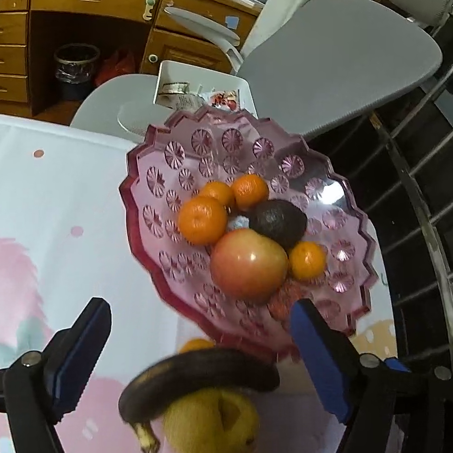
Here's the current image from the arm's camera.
1. Going straight to the dark avocado at pixel 281,221 from the small orange at pixel 202,217, does the wrist move toward the image's left or right side?
right
2. Suppose this picture is shown in an ordinary, unmirrored preview. Does the yellow pear at pixel 210,426 appear on the right or left side of the dark avocado at pixel 281,221?
left
